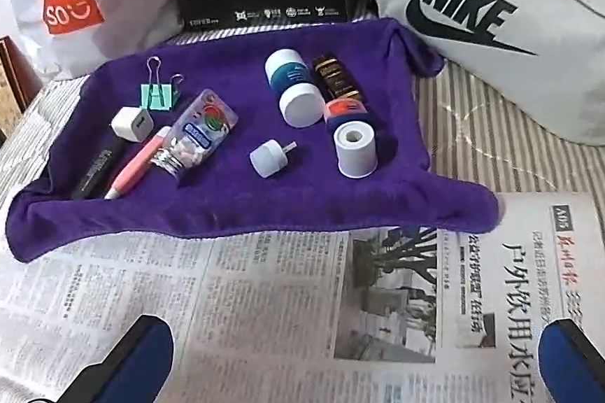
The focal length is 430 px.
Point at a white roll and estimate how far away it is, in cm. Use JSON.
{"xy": [357, 158], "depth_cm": 30.7}
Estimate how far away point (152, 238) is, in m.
0.31
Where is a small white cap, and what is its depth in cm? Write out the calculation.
Pixel: (268, 158)
Opposite edges: (254, 168), (292, 143)
Apparent size = sqrt((292 - 254)^2 + (168 - 143)^2) = 45 px
True size: about 3.6 cm
Depth = focal length * true size / apparent size = 430 * 3.6 / 45 = 34.4 cm
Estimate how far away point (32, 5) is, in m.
0.38
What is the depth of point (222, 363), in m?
0.25
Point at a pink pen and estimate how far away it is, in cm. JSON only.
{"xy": [136, 167], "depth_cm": 33.9}
